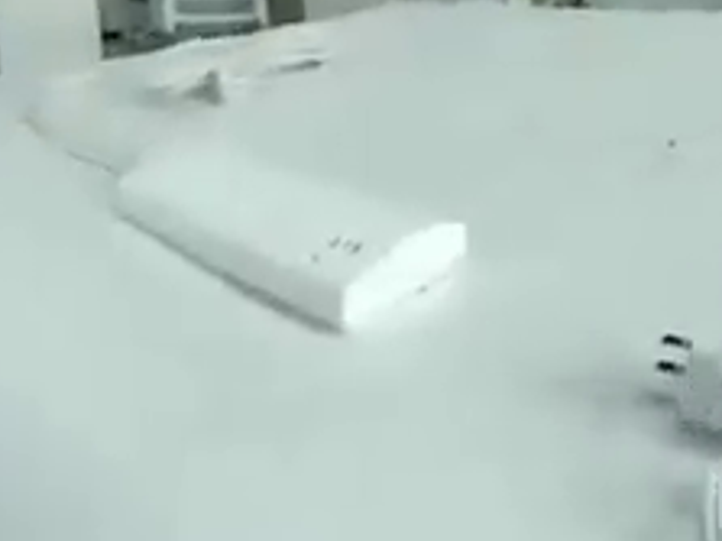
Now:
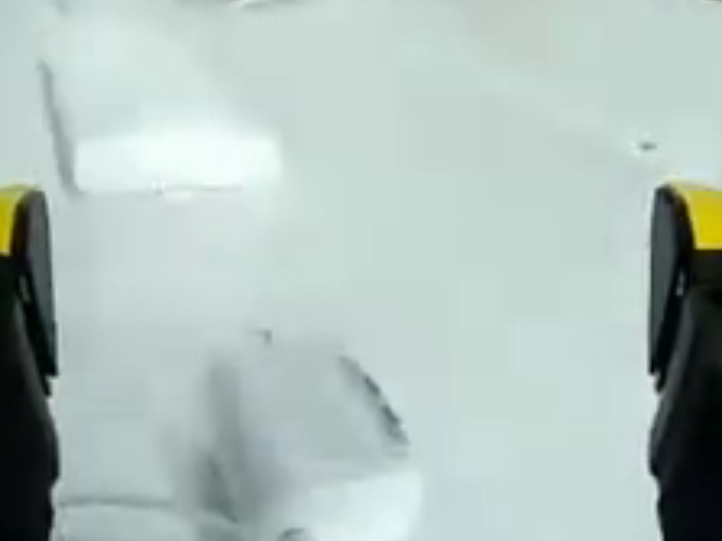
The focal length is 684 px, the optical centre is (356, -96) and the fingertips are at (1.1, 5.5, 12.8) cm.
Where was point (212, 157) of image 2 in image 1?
[430, 258]
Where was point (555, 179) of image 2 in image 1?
[627, 191]
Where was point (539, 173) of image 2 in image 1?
[612, 190]
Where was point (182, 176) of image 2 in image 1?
[412, 283]
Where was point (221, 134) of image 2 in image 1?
[414, 233]
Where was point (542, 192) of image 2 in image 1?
[629, 202]
